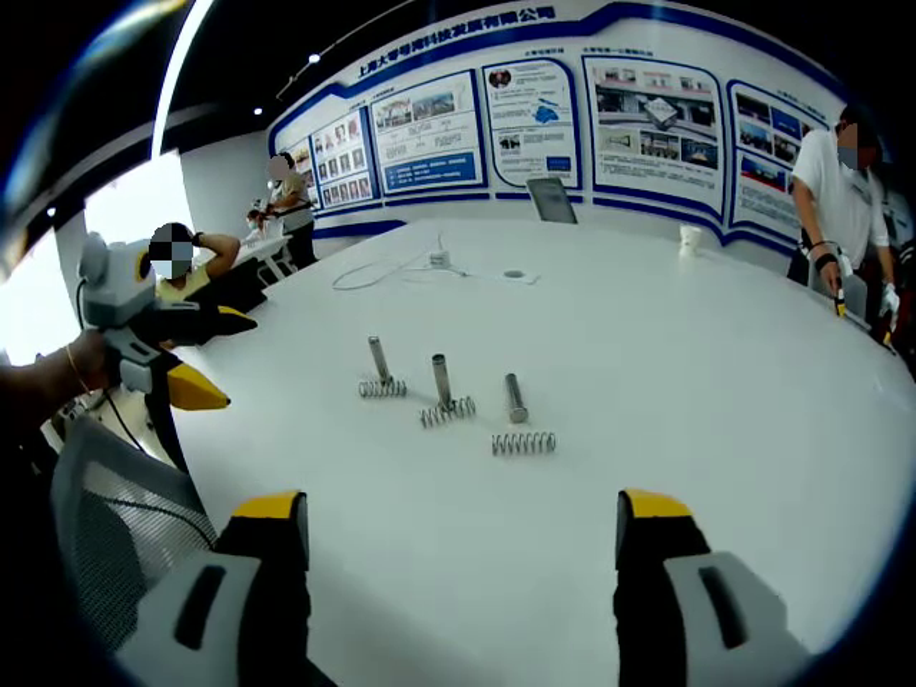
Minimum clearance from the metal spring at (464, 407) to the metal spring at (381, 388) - 0.042 metres
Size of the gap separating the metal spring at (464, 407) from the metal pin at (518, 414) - 0.032 metres
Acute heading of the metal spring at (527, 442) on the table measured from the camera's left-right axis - 3°
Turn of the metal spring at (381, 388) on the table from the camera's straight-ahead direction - 84°
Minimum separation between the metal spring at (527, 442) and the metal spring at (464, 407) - 0.043 metres
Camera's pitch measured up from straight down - 57°
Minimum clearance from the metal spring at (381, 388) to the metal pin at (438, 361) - 0.046 metres
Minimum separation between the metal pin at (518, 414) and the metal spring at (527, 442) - 0.017 metres
